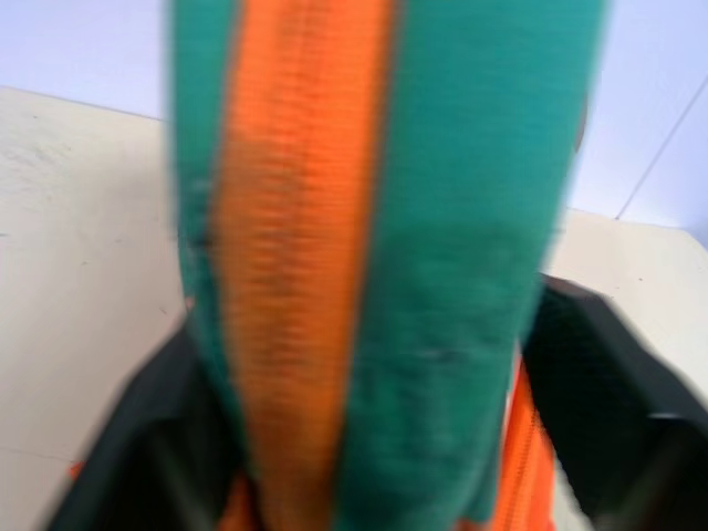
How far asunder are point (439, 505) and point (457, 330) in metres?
0.027

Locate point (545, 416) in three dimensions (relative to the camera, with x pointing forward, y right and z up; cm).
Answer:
(7.8, 3.6, -2.7)

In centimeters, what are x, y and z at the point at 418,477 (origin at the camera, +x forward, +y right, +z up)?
(6.0, 1.0, -2.9)

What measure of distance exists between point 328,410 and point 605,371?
42mm

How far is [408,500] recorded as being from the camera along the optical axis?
0.061 m

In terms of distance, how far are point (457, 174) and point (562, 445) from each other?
5.1cm

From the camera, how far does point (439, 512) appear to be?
2.52 inches

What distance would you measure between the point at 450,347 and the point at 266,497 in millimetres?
38

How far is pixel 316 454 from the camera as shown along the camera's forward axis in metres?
0.060

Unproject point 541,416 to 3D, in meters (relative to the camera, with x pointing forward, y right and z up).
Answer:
(0.080, 0.036, -0.028)

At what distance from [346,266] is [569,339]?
0.041m

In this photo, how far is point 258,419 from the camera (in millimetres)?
61

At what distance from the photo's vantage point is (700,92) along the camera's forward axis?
393 mm

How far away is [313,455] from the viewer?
6.1 centimetres

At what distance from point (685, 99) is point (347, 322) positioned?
0.488m

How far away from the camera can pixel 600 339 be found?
2.63 inches

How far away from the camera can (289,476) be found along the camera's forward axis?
6.3cm

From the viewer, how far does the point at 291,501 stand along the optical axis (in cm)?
6.6
